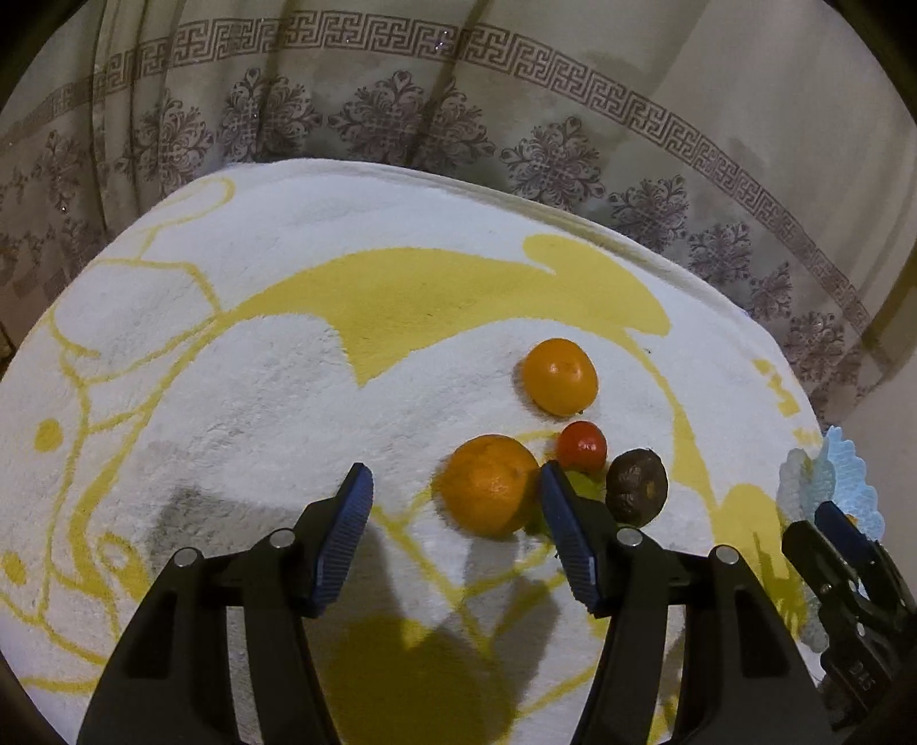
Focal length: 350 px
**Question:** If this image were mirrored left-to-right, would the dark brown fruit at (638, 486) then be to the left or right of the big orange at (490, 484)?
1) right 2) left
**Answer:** 2

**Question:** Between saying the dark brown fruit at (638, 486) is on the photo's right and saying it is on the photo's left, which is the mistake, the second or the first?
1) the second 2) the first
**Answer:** 1

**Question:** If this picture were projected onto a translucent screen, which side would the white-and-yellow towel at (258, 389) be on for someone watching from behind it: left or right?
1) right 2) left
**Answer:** 1

